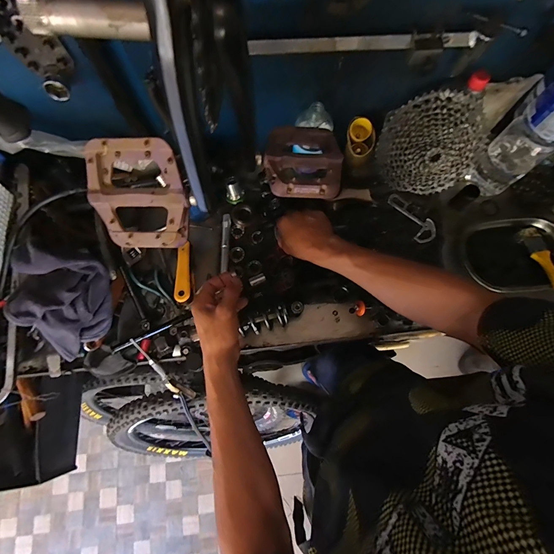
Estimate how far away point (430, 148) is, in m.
0.566
